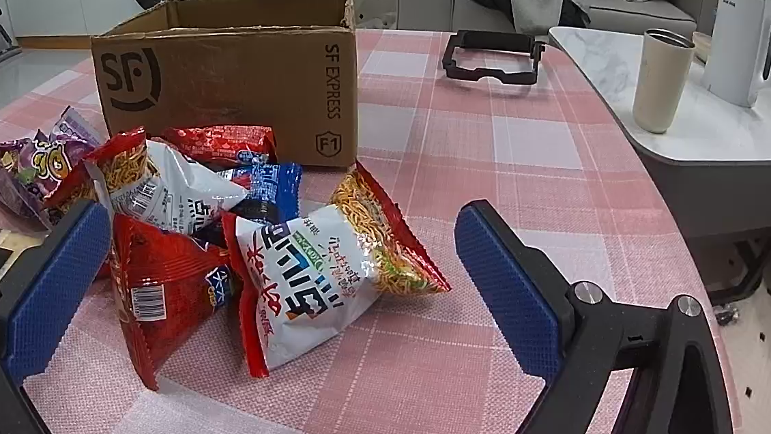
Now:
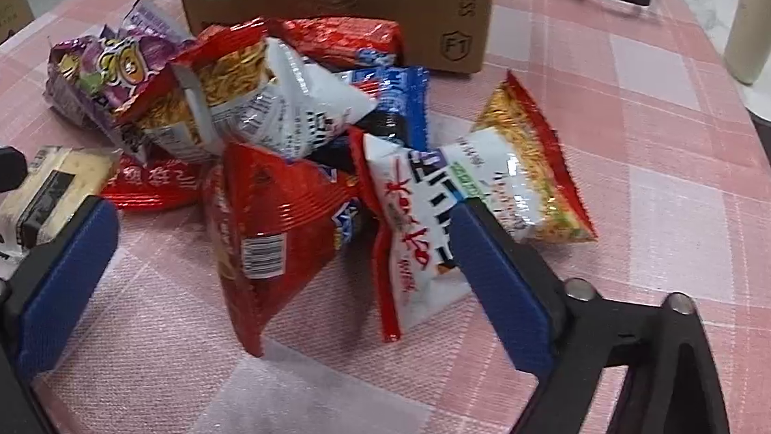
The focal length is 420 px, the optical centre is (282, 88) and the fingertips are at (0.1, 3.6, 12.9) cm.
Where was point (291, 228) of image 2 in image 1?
[167, 281]
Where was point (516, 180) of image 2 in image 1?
[350, 243]
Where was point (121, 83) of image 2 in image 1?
[49, 177]
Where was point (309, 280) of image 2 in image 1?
[194, 331]
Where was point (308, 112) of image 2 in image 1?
[188, 200]
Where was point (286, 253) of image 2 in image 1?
[166, 302]
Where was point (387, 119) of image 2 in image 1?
[260, 206]
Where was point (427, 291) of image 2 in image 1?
[283, 334]
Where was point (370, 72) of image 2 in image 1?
[246, 169]
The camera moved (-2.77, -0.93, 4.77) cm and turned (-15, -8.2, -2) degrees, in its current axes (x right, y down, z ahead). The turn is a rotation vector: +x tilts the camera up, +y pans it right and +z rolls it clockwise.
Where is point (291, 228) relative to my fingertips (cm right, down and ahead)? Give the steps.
In image 1: (167, 281)
Lens distortion: too large to triangulate
Depth ≈ 12.5 cm
Right of the camera = (x − centre x) × depth / focal length = (291 − 282) × 12.5 / 420 = 0.3 cm
Down from the camera = (y − centre y) × depth / focal length = (228 − 88) × 12.5 / 420 = 4.2 cm
Offset = (right, down, depth) − fingertips = (0.3, 4.2, 12.5) − (0.1, 3.6, 12.9) = (0.2, 0.6, -0.4) cm
Between the fingers? yes
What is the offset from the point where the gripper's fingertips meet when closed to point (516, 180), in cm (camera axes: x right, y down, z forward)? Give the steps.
In image 1: (350, 243)
Lens distortion: too large to triangulate
Depth ≈ 12.1 cm
Right of the camera ≈ 7.8 cm
Down from the camera ≈ 3.0 cm
Offset = (right, down, depth) − fingertips = (7.8, 3.0, 12.1) − (0.1, 3.6, 12.9) = (7.7, -0.6, -0.8) cm
Between the fingers? no
